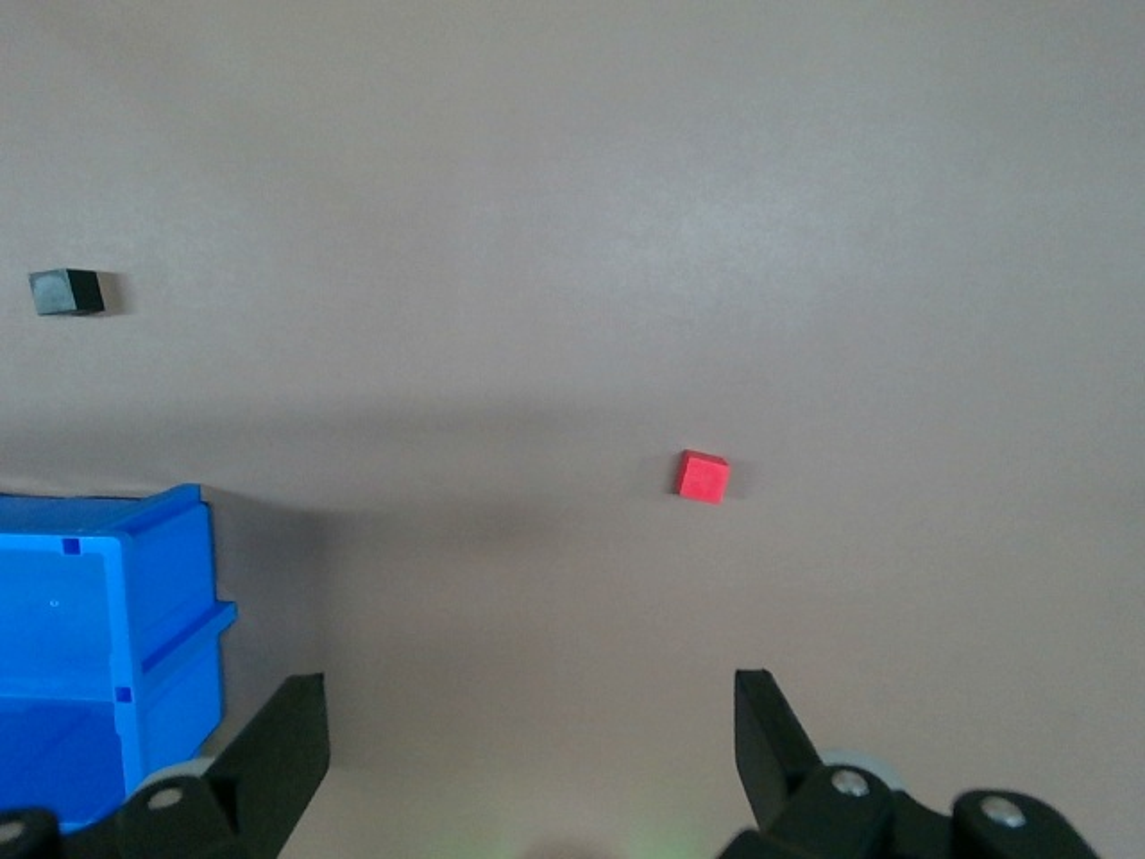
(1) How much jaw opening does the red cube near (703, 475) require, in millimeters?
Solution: Around 43 mm, I'd say.
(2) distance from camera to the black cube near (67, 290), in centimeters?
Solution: I'd estimate 57.7 cm.
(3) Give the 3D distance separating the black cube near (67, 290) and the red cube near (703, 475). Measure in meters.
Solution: Somewhere around 0.559 m.
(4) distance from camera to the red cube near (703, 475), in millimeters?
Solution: The camera is 587 mm from the red cube near (703, 475).
